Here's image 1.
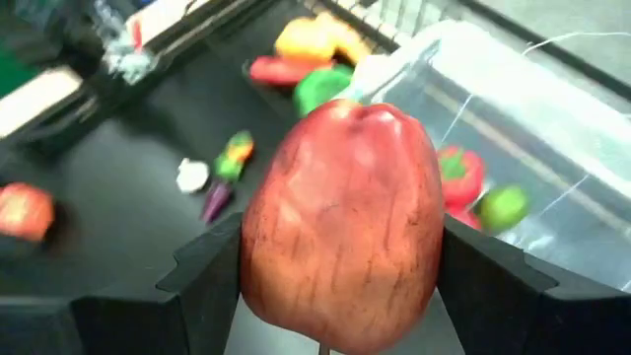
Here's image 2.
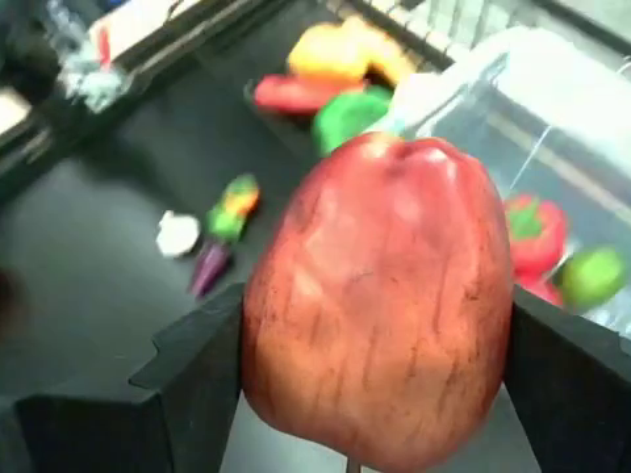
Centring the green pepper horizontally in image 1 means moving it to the left.
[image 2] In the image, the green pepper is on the right.
